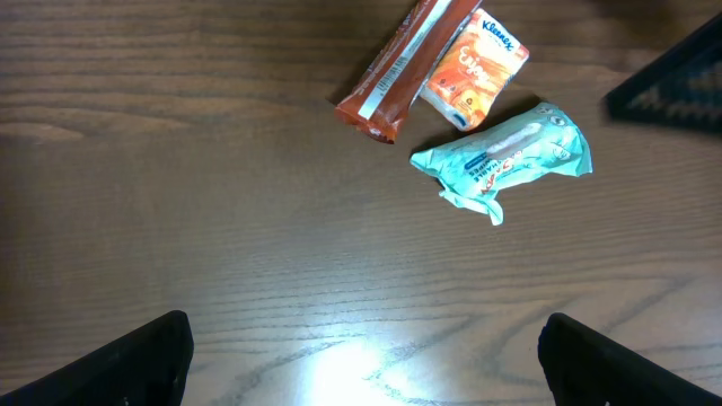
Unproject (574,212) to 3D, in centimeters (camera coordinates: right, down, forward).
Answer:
(17.8, 0.7, 30.8)

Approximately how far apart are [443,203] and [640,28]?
231mm

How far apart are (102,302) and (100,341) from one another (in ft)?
0.093

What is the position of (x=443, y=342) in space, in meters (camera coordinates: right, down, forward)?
(0.065, 0.112, 0.297)

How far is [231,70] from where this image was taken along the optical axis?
0.273 meters

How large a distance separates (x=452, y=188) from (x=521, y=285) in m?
0.109

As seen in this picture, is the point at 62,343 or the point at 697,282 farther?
the point at 697,282

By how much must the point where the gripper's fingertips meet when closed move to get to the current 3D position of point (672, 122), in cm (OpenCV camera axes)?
(14.1, -7.1, 6.9)

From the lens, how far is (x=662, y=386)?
0.060m

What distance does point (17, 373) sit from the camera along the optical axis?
0.853 feet

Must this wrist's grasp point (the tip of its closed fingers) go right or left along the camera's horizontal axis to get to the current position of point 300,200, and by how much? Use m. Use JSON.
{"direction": "left", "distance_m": 0.047}

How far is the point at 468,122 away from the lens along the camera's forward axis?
0.268 metres

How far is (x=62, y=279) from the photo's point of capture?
0.262m

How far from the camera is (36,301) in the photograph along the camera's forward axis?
0.855ft

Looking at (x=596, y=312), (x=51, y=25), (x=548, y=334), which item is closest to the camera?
(x=548, y=334)

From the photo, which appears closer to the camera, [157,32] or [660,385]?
[660,385]

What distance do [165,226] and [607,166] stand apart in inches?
14.21

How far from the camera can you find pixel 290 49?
0.912ft

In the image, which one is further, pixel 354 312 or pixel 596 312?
pixel 596 312

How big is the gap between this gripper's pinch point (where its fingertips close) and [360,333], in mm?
206

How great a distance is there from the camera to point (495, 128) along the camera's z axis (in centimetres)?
28.1

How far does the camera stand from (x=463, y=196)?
0.912 ft

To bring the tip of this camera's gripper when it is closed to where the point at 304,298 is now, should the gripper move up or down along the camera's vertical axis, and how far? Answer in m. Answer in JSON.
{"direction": "down", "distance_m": 0.039}

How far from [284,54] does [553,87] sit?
22.0 cm

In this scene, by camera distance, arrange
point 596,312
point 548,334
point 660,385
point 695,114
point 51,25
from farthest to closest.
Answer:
1. point 596,312
2. point 51,25
3. point 695,114
4. point 548,334
5. point 660,385

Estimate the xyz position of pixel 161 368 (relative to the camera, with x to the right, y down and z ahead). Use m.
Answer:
(-0.048, 0.039, 0.086)

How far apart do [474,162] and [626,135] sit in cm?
15.9
